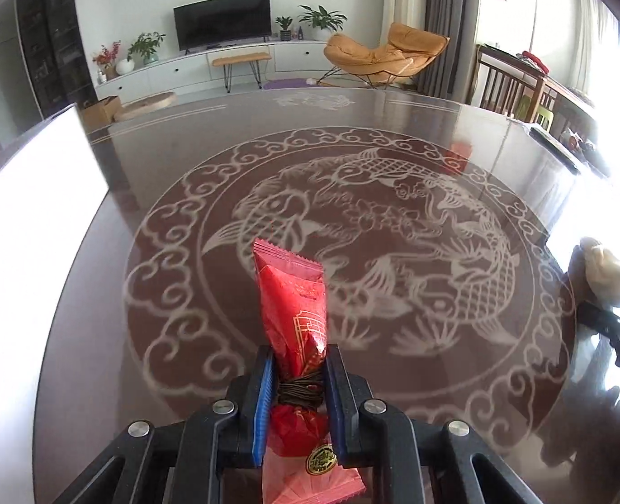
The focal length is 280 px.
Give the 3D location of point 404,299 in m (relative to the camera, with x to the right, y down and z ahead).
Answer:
(0.058, 0.028, 0.161)

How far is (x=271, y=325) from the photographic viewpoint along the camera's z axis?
11.6 cm

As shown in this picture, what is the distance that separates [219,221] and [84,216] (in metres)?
0.13

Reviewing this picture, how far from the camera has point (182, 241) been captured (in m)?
0.19

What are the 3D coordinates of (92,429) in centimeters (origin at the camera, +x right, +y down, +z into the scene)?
(-12.1, 9.5, 9.5)

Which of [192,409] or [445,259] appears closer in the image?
[192,409]

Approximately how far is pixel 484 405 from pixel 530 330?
73 millimetres

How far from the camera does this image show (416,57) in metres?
1.69

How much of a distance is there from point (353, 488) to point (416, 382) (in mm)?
66

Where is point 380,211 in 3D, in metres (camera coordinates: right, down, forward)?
(0.055, -0.033, 0.214)

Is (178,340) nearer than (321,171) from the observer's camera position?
Yes

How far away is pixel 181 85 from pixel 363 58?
66.51 inches

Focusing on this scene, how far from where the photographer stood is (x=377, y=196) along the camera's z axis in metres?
0.23

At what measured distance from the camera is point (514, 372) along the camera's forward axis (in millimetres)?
126

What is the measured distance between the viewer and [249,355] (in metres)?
0.14

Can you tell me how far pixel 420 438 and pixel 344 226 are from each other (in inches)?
6.05

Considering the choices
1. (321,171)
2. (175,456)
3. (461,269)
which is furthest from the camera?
(321,171)

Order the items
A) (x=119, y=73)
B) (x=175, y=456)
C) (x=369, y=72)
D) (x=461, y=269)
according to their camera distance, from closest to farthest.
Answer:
(x=175, y=456) → (x=461, y=269) → (x=369, y=72) → (x=119, y=73)

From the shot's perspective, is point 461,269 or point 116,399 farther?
point 461,269

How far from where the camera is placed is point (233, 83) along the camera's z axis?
2235mm

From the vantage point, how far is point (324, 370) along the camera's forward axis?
10.2 cm

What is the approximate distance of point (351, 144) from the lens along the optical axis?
0.29 m

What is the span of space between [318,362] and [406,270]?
0.10 meters
